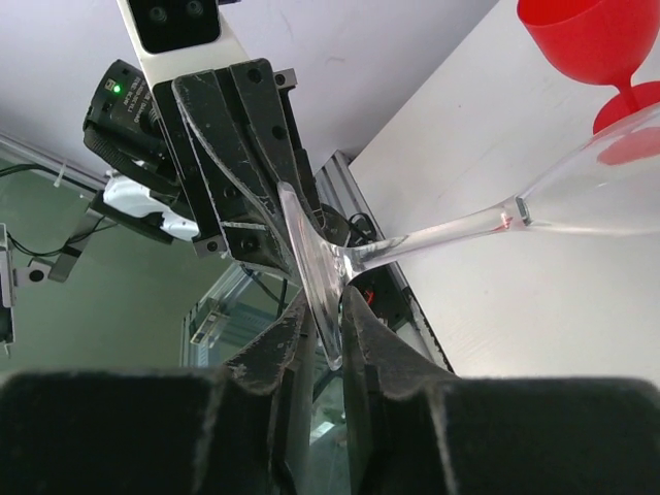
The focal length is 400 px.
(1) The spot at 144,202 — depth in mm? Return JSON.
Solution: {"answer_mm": 475}
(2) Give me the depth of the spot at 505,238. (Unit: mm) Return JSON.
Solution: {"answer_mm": 428}
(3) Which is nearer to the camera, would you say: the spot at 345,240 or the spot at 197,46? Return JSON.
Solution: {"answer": "spot at 197,46"}
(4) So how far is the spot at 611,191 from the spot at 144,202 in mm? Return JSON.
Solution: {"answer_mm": 463}
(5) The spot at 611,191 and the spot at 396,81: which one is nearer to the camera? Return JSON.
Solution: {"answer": "spot at 611,191"}
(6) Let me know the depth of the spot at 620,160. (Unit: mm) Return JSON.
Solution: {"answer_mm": 147}
